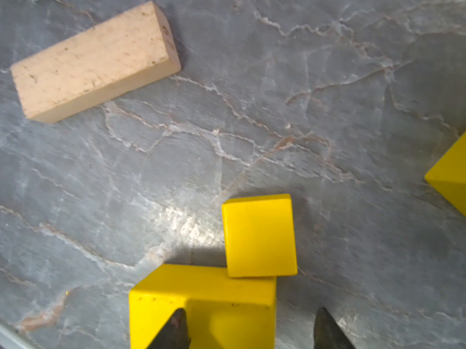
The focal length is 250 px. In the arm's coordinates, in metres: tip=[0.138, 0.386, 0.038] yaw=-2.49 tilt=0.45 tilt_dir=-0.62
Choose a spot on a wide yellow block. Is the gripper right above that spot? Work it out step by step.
Wide yellow block: pixel (230, 306)
Going straight down, the gripper lands at: (249, 325)
Offset right in the picture ≈ -0.006 m
Offset up in the picture ≈ 0.008 m
Picture right, in the arm's axes = (cos(yaw), sin(yaw)) = (cos(-2.49), sin(-2.49)) = (-0.795, -0.606)
Picture up, in the arm's axes = (-sin(yaw), cos(yaw)) = (0.606, -0.795)
Move = offset right · picture right + offset up · picture up = -0.006 · (-0.795, -0.606) + 0.008 · (0.606, -0.795) = (0.010, -0.003) m
New position = tip + move = (0.138, 0.386) + (0.010, -0.003) = (0.148, 0.383) m
Distance to move = √(0.010² + (-0.003)²) = 0.010 m
Lined up (within 0.02 m)? 0.010 < 0.02, so yes
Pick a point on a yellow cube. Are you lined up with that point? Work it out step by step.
Yellow cube: pixel (259, 241)
Going straight down, the gripper lands at: (249, 325)
Offset right in the picture ≈ 0.003 m
Offset up in the picture ≈ 0.028 m
Picture right, in the arm's axes = (cos(yaw), sin(yaw)) = (cos(-2.49), sin(-2.49)) = (-0.795, -0.606)
Picture up, in the arm's axes = (-sin(yaw), cos(yaw)) = (0.606, -0.795)
Move = offset right · picture right + offset up · picture up = 0.003 · (-0.795, -0.606) + 0.028 · (0.606, -0.795) = (0.015, -0.024) m
New position = tip + move = (0.138, 0.386) + (0.015, -0.024) = (0.153, 0.362) m
Distance to move = √(0.015² + (-0.024)²) = 0.028 m
Lined up (within 0.02 m)? 0.028 ≥ 0.02, so no
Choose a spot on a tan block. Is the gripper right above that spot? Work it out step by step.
Tan block: pixel (120, 55)
Going straight down, the gripper lands at: (249, 325)
Offset right in the picture ≈ -0.059 m
Offset up in the picture ≈ 0.100 m
Picture right, in the arm's axes = (cos(yaw), sin(yaw)) = (cos(-2.49), sin(-2.49)) = (-0.795, -0.606)
Picture up, in the arm's axes = (-sin(yaw), cos(yaw)) = (0.606, -0.795)
Move = offset right · picture right + offset up · picture up = -0.059 · (-0.795, -0.606) + 0.100 · (0.606, -0.795) = (0.108, -0.044) m
New position = tip + move = (0.138, 0.386) + (0.108, -0.044) = (0.246, 0.342) m
Distance to move = √(0.108² + (-0.044)²) = 0.117 m
Lined up (within 0.02 m)? 0.117 ≥ 0.02, so no
